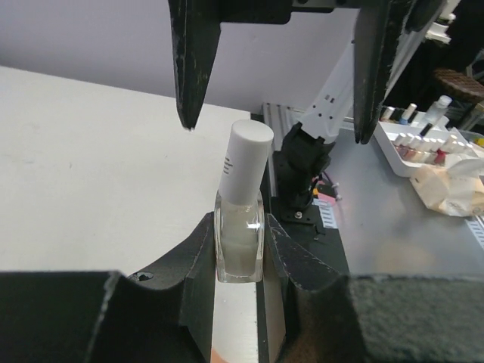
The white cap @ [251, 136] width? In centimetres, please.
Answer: Maybe 1.5 cm.
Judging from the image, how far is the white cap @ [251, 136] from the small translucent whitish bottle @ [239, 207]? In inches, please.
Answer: Roughly 1.2 in.
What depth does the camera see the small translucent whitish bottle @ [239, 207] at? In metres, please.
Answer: Somewhere near 0.121 m.
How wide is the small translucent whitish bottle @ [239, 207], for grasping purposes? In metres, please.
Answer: Approximately 0.020 m.
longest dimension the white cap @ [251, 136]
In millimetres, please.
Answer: I'd put the white cap @ [251, 136] at 34 mm.
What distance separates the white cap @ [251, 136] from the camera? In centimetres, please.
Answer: About 10.5 cm from the camera.
